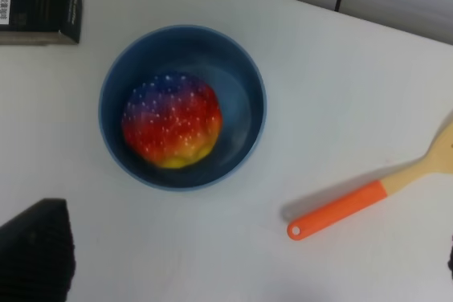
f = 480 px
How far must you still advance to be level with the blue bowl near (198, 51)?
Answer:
0.255 m in the pointing direction.
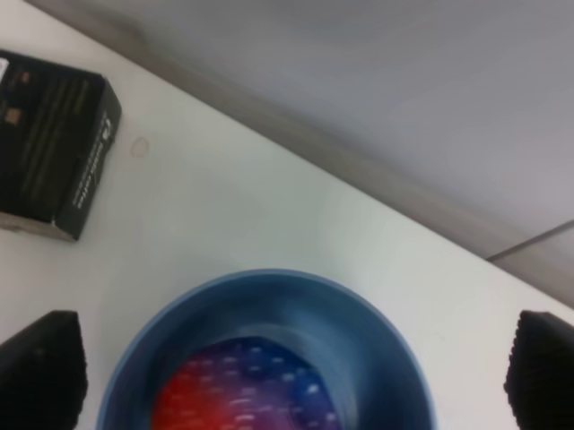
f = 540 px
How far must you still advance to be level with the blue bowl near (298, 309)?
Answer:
0.097 m in the pointing direction.
